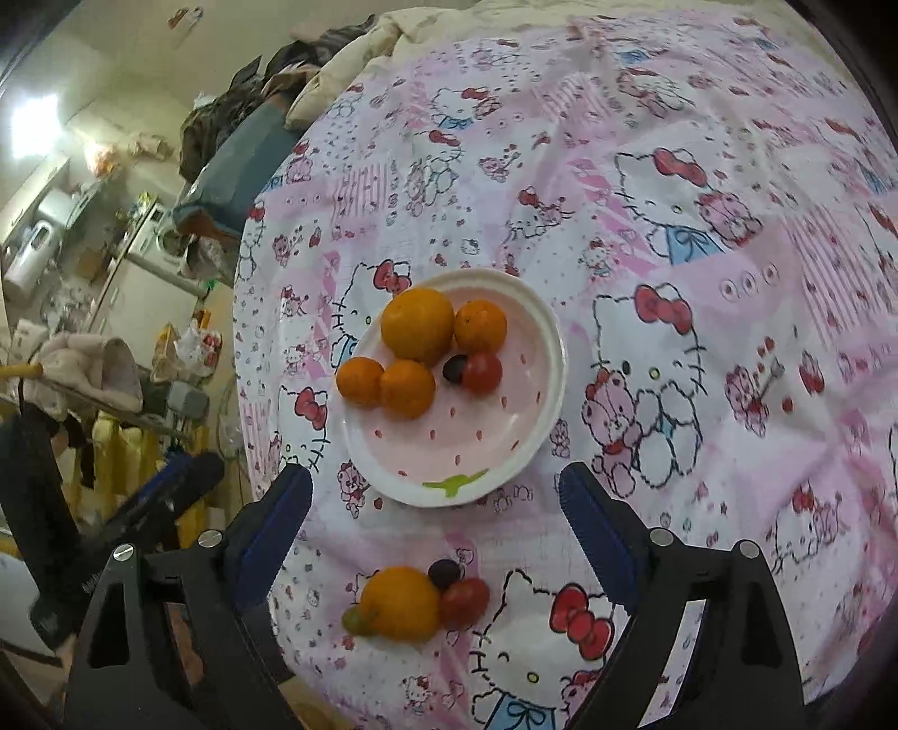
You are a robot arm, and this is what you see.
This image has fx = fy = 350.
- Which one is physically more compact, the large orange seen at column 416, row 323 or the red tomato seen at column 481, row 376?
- the red tomato
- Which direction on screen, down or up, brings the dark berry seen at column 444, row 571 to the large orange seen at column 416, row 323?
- up
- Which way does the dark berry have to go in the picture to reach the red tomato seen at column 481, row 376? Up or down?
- up
